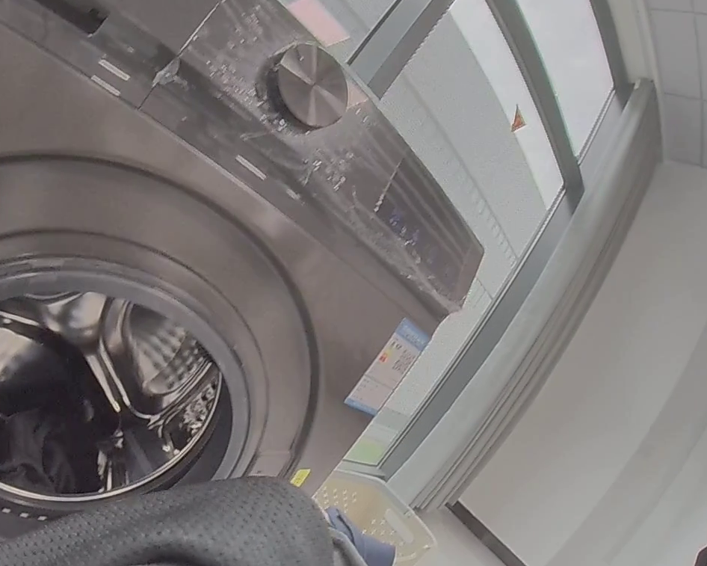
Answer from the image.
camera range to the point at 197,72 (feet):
0.7
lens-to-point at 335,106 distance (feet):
0.9
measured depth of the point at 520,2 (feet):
4.4
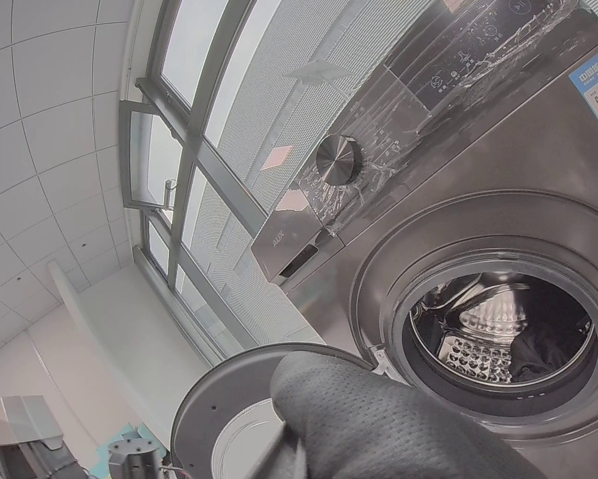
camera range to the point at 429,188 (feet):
0.8
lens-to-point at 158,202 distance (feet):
8.9
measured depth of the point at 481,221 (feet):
0.7
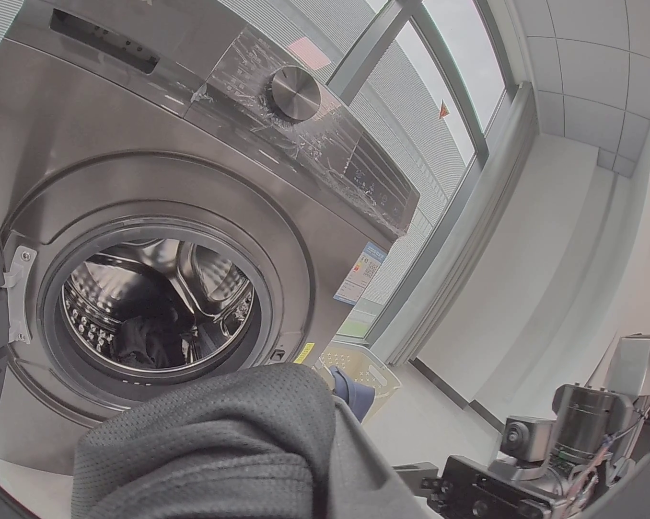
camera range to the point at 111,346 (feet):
1.2
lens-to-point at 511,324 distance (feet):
6.3
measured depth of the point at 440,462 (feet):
3.4
